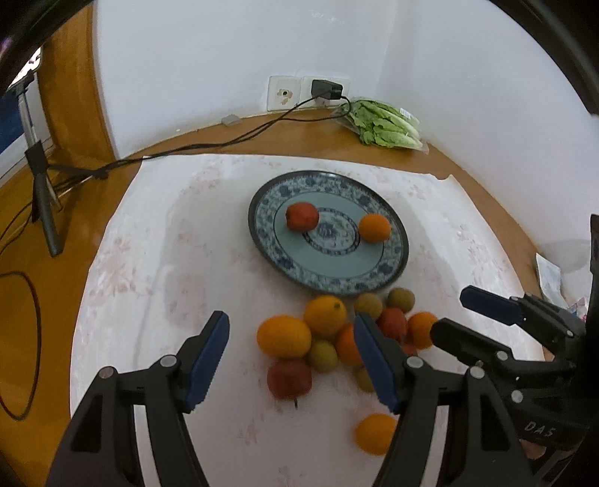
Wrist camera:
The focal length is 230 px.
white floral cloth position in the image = (x=168, y=262)
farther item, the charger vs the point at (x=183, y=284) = The charger
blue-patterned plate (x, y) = (x=338, y=282)
